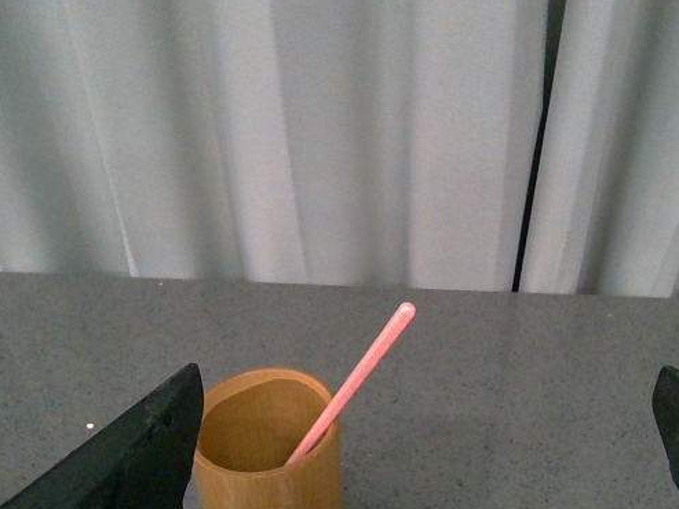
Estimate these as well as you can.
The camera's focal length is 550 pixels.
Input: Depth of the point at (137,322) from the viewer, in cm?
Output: 60.1
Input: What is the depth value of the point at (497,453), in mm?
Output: 430
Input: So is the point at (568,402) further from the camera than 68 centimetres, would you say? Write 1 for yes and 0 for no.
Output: 0
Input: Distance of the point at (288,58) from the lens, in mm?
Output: 515
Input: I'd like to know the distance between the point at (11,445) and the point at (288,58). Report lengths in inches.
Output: 16.1
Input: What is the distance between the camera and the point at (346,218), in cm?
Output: 61.9
